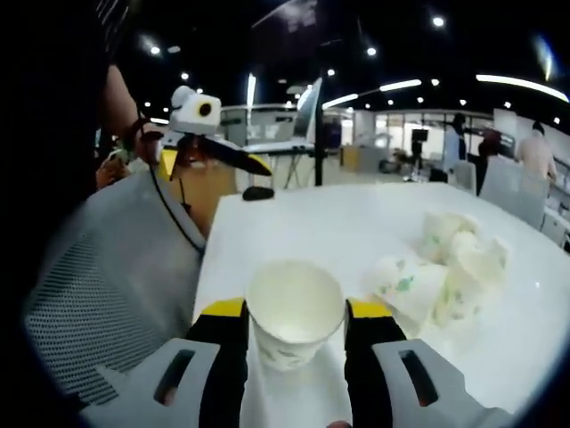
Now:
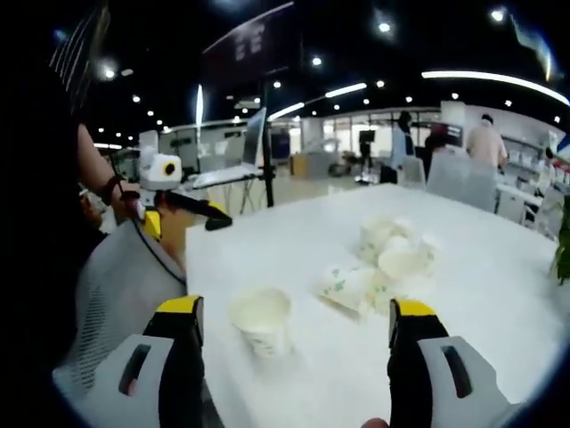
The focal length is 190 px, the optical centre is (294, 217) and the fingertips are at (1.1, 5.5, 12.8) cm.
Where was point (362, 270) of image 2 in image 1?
[434, 267]
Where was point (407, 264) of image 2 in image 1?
[487, 266]
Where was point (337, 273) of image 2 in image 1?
[402, 266]
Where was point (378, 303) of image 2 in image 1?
[439, 315]
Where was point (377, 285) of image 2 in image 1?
[449, 291]
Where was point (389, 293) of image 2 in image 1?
[463, 304]
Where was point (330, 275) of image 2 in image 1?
[393, 268]
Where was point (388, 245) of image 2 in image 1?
[457, 242]
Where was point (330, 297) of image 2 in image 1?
[386, 298]
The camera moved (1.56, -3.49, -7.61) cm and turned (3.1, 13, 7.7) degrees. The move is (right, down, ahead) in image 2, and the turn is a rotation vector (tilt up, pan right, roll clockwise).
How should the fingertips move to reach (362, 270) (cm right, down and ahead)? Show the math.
Same point in image 1: (434, 267)
Lens distortion: too large to triangulate
Depth by eye: about 25.7 cm
Right of the camera: about 10.0 cm
Down from the camera: about 7.8 cm
Offset = (right, down, depth) - fingertips = (10.0, 7.8, 25.7) - (1.1, 5.5, 12.8) = (8.9, 2.3, 12.9) cm
If I closed now, would that point be between the fingertips? no
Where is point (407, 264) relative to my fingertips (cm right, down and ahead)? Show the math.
Same point in image 1: (487, 266)
Lens distortion: too large to triangulate
Depth by eye: about 23.1 cm
Right of the camera: about 16.2 cm
Down from the camera: about 6.8 cm
Offset = (right, down, depth) - fingertips = (16.2, 6.8, 23.1) - (1.1, 5.5, 12.8) = (15.1, 1.3, 10.3) cm
If I closed now, would that point be between the fingertips? no
